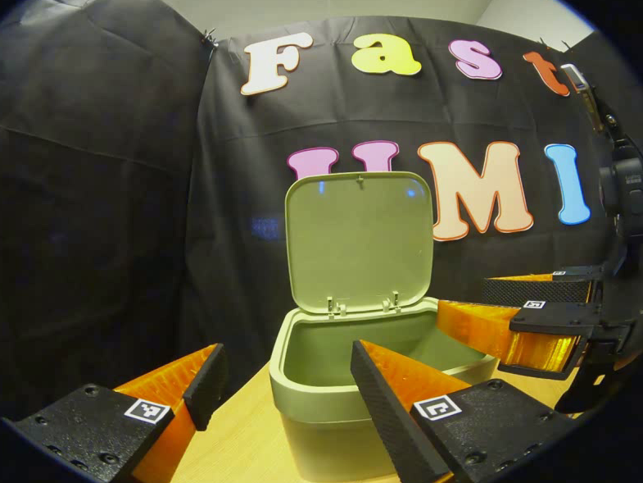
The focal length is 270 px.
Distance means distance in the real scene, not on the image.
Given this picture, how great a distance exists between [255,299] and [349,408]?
73.8 cm

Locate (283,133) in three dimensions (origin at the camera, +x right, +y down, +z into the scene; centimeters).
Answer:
(-10.9, -37.6, 73.4)

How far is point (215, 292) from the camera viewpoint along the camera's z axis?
0.814 metres

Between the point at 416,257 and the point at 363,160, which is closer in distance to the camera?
the point at 416,257

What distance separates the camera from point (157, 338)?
575 millimetres

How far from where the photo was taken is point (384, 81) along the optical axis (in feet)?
2.170

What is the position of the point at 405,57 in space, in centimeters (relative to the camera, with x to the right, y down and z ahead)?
(30.8, -68.5, 64.0)

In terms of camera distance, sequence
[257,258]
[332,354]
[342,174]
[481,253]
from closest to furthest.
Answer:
[342,174], [332,354], [481,253], [257,258]

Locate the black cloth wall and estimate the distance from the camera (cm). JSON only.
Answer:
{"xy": [78, 199], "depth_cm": 33.7}

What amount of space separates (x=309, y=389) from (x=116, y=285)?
0.528m

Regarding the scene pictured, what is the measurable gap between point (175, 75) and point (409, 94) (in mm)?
740

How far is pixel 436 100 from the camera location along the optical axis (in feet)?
2.110

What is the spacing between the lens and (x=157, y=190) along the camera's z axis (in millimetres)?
585

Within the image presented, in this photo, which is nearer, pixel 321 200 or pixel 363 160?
pixel 321 200

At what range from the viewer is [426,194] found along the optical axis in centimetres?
33.2

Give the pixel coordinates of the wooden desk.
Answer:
(242, 453)

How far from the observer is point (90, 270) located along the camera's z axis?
1.228ft

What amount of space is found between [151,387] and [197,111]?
0.937 m

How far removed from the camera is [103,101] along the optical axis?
0.342 m

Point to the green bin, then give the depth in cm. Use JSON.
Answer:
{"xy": [340, 395], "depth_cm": 16.5}
